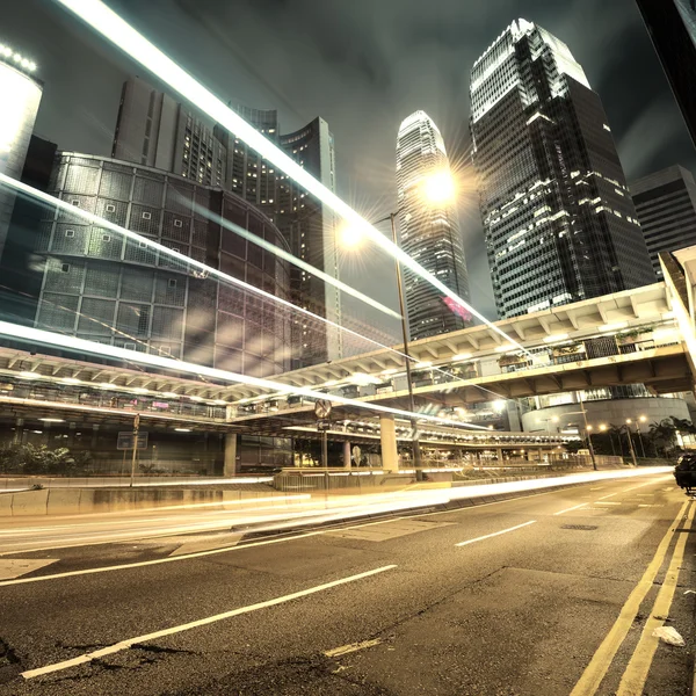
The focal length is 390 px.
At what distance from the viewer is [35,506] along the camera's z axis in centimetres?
1545

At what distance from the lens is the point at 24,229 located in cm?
6719

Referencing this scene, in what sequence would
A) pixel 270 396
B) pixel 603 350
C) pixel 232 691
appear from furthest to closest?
pixel 270 396
pixel 603 350
pixel 232 691

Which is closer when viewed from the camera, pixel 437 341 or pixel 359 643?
pixel 359 643

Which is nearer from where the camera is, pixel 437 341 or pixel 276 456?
pixel 437 341

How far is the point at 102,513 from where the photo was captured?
16000mm

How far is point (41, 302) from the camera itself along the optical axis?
2489 inches

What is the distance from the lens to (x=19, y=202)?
222ft

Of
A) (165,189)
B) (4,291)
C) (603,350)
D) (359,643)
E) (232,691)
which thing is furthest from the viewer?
(165,189)

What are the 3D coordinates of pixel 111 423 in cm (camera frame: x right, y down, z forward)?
(-2999, 965, 4894)

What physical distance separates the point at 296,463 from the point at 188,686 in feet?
249

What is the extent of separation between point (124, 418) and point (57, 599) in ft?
148

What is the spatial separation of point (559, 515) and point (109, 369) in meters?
38.9

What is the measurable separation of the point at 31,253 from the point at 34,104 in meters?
31.0

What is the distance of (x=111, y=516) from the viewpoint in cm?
1467

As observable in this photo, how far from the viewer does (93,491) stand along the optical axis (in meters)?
16.4

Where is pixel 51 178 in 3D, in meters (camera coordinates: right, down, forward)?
(-54.67, -31.35, 71.06)

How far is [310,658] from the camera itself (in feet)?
10.8

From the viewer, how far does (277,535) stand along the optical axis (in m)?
10.3

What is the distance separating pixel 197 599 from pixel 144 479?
3783 centimetres

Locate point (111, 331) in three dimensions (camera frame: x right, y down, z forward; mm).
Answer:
(-39293, -2800, 64125)

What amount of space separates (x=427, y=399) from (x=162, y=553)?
3102 cm
